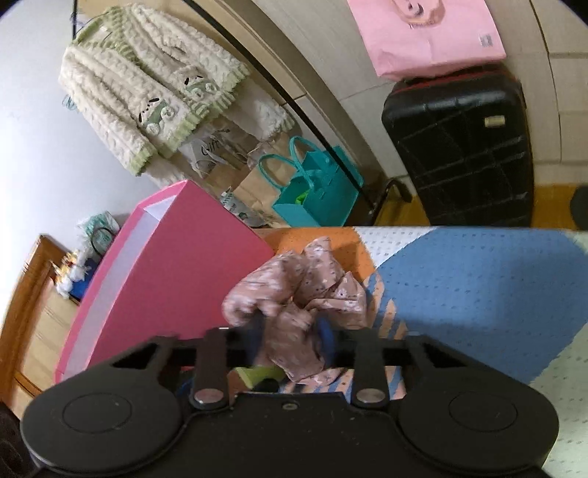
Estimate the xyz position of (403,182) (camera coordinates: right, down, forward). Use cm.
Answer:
(44.1, -28.3, 97.0)

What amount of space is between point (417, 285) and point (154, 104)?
91.6 centimetres

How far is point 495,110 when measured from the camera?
0.369m

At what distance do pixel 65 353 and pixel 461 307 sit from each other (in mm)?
443

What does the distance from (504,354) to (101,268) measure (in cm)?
42.1

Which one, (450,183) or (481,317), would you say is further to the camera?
(450,183)

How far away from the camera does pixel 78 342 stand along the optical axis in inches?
11.19

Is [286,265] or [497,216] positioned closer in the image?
[286,265]

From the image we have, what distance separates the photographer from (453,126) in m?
0.460

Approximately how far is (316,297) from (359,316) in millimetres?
26

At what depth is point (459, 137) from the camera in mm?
472

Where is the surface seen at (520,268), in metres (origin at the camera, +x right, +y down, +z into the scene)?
(0.127, 0.007, 0.111)

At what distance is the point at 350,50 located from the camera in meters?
0.597

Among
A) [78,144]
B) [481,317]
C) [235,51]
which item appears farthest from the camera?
[78,144]

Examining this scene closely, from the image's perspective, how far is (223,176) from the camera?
1.381 meters

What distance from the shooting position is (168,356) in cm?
7.3

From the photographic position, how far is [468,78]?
399 millimetres

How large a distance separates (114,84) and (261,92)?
22.63 inches

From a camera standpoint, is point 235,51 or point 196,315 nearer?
point 196,315

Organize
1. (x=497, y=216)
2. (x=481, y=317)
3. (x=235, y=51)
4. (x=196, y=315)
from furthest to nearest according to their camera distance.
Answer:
(x=235, y=51) > (x=497, y=216) > (x=196, y=315) > (x=481, y=317)

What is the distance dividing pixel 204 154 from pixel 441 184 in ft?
3.862

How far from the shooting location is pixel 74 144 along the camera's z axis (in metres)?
1.016

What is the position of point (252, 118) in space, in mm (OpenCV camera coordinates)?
(-151, -558, 1017)
